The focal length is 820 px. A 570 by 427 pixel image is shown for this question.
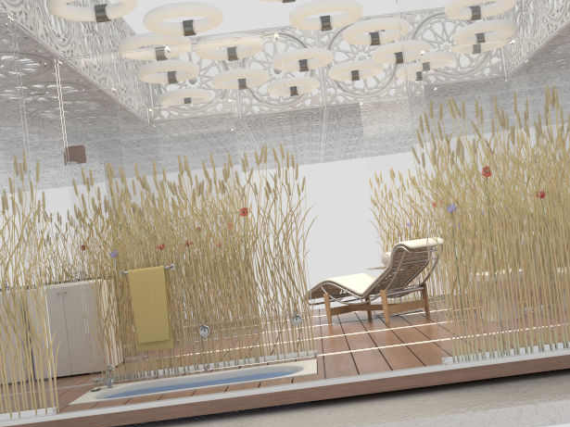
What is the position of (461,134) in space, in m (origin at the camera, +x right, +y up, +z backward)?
(1.14, 0.51, -5.29)

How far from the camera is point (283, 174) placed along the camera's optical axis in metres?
6.57

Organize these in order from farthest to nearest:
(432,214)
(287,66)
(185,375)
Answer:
1. (287,66)
2. (185,375)
3. (432,214)

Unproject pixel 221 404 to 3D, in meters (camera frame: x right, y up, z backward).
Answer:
(-0.40, -1.22, -5.29)

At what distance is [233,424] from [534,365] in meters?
1.96

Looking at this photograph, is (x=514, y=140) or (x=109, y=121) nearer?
(x=514, y=140)

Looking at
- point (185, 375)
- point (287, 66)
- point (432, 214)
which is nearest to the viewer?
point (432, 214)

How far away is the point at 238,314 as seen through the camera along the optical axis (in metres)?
6.53

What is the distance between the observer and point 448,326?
5237 mm

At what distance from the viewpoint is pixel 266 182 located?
21.6 ft

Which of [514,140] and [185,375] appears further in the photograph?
[185,375]

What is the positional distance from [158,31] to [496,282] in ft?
13.4

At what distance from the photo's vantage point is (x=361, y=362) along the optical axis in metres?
5.84

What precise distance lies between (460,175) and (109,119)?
291cm

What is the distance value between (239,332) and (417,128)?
2290 millimetres

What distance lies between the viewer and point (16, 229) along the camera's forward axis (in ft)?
17.6

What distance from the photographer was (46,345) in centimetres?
532

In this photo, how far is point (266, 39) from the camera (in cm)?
662

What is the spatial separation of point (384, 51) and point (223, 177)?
376cm

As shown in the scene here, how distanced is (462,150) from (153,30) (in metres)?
3.49

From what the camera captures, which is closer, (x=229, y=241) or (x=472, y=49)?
(x=472, y=49)

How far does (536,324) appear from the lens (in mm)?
5216

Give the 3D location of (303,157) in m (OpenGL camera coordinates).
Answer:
(0.40, 1.19, -17.56)
